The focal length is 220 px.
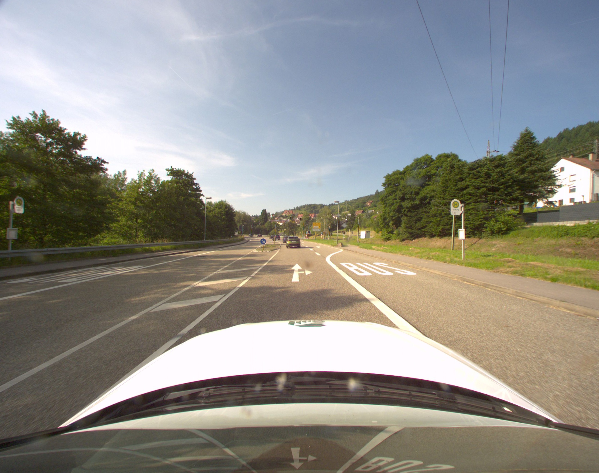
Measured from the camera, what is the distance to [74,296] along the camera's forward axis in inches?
243

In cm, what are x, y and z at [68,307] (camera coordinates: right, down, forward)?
(-547, 165, 521)

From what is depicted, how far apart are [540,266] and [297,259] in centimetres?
1117

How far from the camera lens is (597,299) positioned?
4.97m

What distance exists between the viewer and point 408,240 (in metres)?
50.4

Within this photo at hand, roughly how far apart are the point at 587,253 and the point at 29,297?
3613 centimetres

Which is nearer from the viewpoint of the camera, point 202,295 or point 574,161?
point 202,295

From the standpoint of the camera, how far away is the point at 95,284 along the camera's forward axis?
25.5 feet

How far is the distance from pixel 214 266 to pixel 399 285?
9152 mm

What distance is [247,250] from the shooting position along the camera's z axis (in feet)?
80.9

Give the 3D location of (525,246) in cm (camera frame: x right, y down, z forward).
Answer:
(2572, 133, 2600)

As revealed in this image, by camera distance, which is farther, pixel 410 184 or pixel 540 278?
pixel 410 184

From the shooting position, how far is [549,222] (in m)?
26.9

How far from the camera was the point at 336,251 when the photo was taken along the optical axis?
22.5 metres

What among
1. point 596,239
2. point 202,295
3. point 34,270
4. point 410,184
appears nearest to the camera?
point 202,295

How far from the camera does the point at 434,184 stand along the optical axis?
47511mm

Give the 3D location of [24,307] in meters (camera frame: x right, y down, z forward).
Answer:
(-6.47, 1.66, 5.19)

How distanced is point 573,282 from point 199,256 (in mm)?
20006

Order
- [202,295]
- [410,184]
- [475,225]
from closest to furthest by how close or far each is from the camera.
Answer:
[202,295]
[475,225]
[410,184]

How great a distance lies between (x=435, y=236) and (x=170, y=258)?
4532 cm

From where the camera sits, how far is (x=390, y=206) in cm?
5434

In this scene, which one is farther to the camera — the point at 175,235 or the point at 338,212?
the point at 338,212

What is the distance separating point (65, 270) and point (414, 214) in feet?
169
